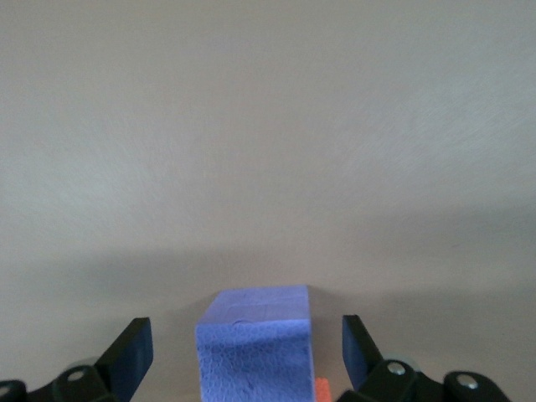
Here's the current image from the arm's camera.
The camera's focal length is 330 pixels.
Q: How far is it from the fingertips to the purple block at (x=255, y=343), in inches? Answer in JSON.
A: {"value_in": 0.6}
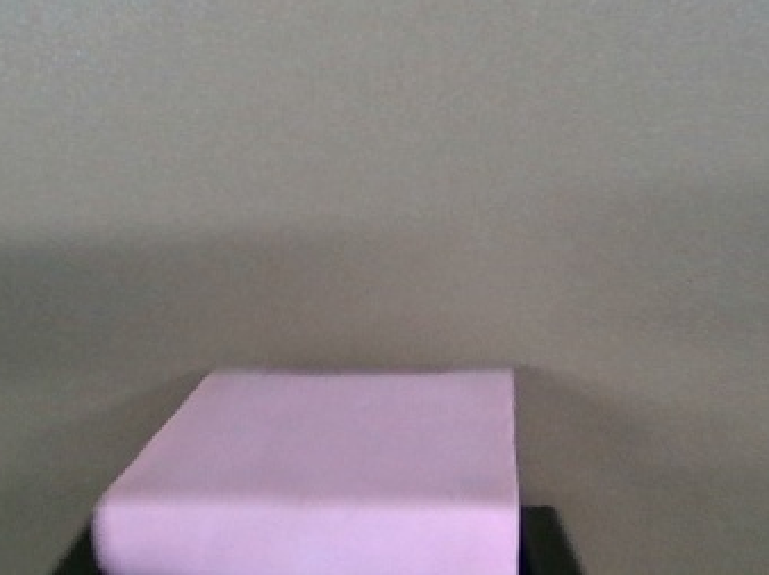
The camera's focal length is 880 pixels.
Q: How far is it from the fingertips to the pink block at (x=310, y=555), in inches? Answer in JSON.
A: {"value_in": 1.5}
